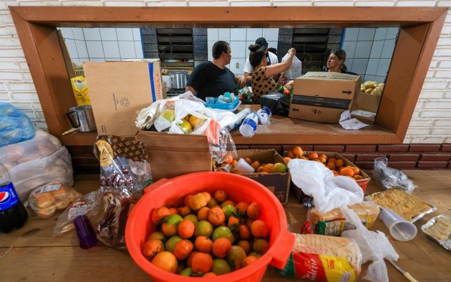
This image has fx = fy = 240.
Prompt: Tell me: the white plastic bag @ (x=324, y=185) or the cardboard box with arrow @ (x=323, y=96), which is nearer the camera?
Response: The white plastic bag

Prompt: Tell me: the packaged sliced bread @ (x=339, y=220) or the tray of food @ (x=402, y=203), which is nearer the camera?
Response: The packaged sliced bread

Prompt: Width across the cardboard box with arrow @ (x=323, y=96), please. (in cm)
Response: 38.9 cm

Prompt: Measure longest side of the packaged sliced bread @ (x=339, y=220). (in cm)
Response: 28.4 cm

